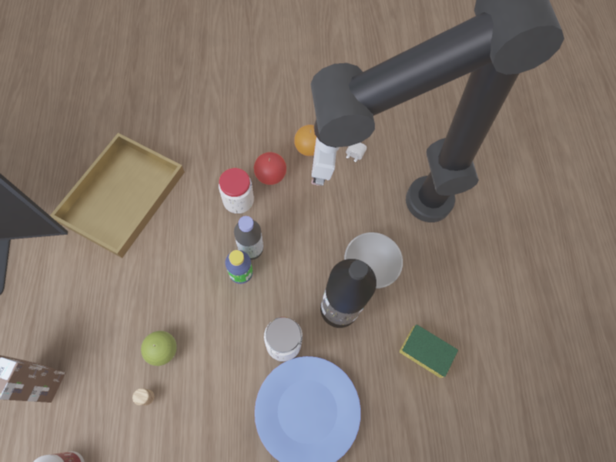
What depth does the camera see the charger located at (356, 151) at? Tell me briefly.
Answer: 1198 millimetres or so.
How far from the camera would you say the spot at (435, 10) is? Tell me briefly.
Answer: Depth: 1424 millimetres.
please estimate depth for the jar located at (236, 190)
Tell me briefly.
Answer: Estimated at 1055 millimetres.
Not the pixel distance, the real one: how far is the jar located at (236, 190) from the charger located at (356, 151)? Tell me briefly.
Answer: They're about 337 millimetres apart.
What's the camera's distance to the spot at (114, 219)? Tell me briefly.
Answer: It's roughly 1123 millimetres from the lens.
